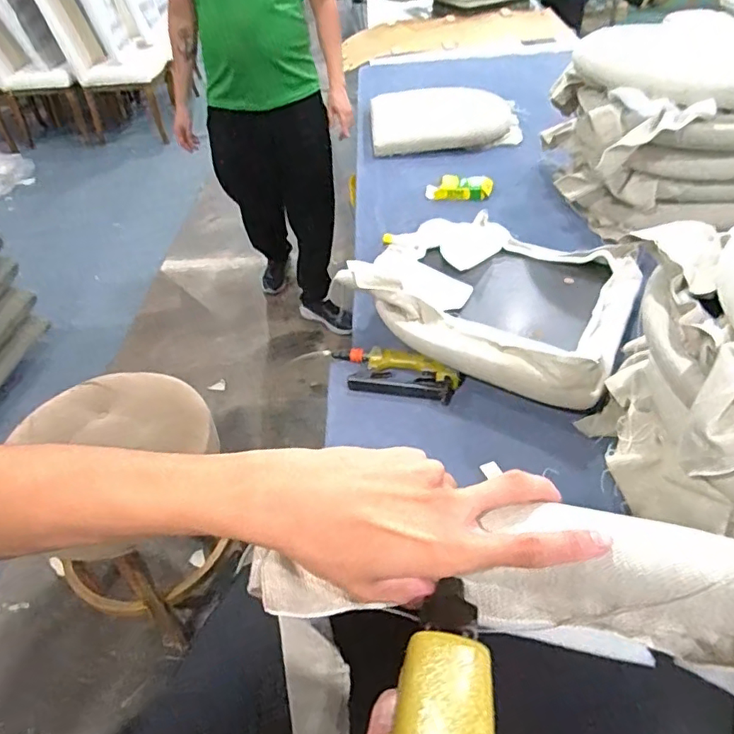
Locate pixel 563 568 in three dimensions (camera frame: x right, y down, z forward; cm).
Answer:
(10.9, 11.1, 30.7)

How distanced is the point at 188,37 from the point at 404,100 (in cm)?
74.0

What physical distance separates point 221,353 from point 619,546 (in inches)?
82.87

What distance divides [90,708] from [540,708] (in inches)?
49.33

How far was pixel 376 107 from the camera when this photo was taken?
1.928m

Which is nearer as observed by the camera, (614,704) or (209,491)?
(209,491)

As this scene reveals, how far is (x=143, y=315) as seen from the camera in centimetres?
254.3

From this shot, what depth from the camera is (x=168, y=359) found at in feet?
7.414

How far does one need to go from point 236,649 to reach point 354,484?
1.402 ft

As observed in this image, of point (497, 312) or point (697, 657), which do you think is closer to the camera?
point (697, 657)

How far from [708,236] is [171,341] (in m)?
2.078

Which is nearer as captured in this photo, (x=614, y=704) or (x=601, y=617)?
(x=601, y=617)

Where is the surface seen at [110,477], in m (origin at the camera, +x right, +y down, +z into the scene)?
(-0.136, 0.059, 0.294)

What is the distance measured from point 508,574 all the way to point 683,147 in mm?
1178

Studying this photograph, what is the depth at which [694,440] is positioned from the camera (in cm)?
57.7

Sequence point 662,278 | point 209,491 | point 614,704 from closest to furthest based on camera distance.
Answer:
point 209,491 → point 614,704 → point 662,278

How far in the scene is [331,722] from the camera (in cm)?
43.2

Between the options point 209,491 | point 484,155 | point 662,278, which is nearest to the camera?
point 209,491

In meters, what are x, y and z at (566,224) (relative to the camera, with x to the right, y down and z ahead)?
(0.490, -0.351, 1.368)

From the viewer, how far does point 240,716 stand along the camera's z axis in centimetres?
57.6

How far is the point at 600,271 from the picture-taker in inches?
44.28

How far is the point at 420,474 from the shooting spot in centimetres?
30.8

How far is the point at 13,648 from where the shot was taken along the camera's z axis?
145.2cm
